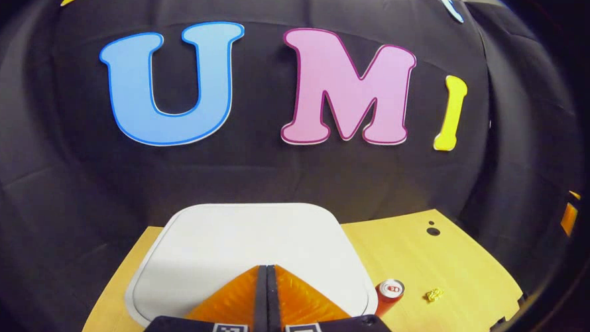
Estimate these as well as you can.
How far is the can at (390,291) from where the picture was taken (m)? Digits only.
0.301

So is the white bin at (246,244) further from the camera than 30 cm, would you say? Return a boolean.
False

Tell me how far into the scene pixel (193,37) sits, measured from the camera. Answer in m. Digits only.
0.322

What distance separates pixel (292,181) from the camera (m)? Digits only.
0.548

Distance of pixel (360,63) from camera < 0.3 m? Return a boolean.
False

